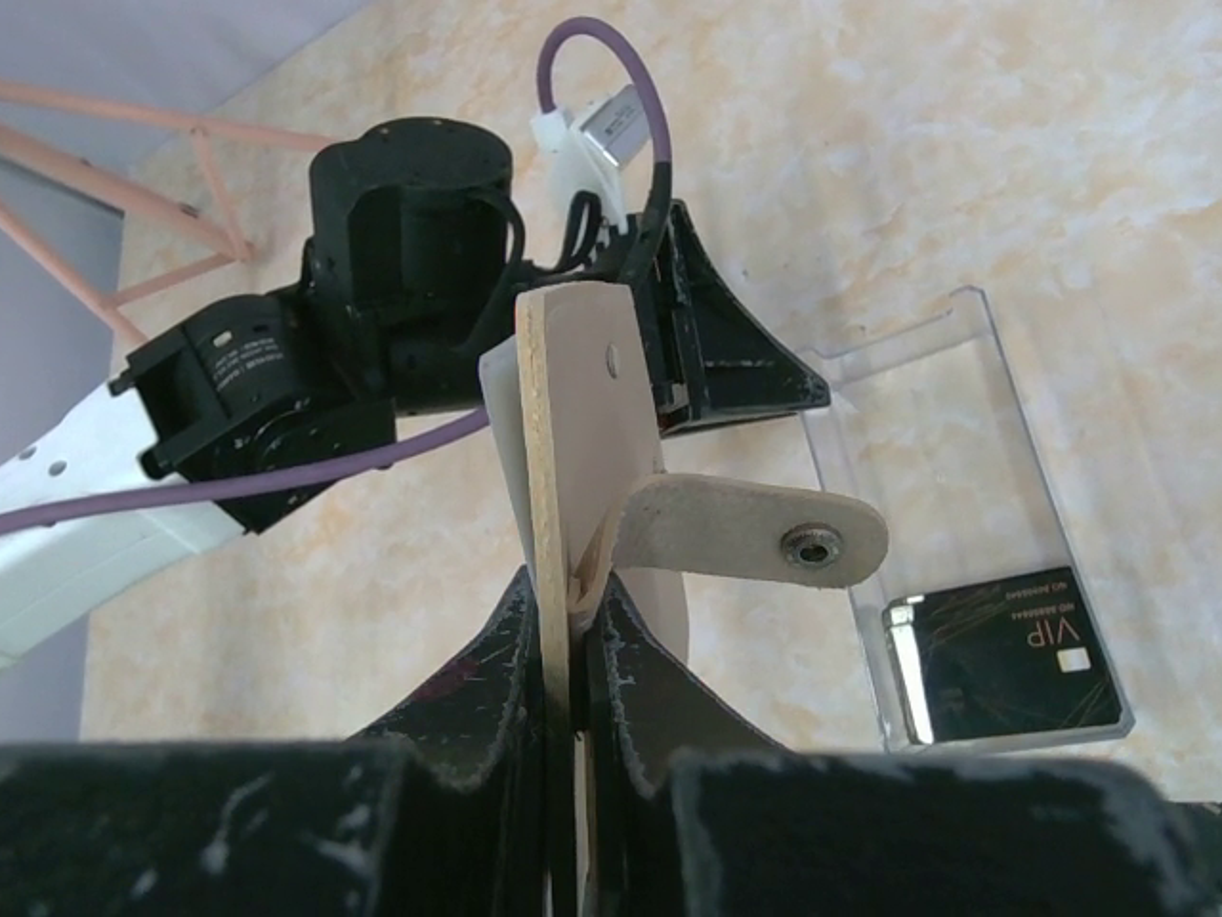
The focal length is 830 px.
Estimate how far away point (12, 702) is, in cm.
80.7
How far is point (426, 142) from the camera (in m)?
0.296
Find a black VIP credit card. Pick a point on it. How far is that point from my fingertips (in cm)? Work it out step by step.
Where the fingertips would meet: pixel (572, 578), depth: about 14.9 cm
Black VIP credit card: pixel (995, 640), depth: about 36.7 cm
Ahead = object depth - fingertip depth = 36.7 - 14.9 = 21.8 cm
Right of the fingertips: about 18.3 cm
Down from the fingertips: about 5.8 cm
Straight-line distance = sqrt(ahead^2 + right^2 + down^2) = sqrt(21.8^2 + 18.3^2 + 5.8^2) = 29.0 cm
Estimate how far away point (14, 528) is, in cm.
28.2
